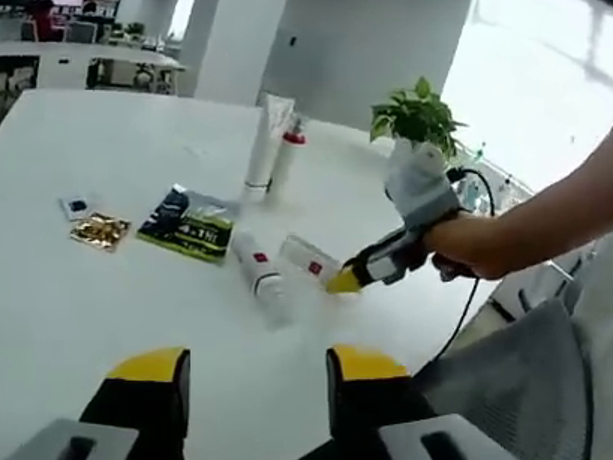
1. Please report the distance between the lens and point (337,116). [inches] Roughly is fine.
Somewhere near 122in.
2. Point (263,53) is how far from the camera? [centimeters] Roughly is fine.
274cm from the camera.
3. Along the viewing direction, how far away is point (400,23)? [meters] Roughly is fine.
The camera is 2.44m from point (400,23).
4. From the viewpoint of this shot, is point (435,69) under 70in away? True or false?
False
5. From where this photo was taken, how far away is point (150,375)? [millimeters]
Depth: 84mm.
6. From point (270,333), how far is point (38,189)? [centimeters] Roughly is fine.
Roughly 38cm.
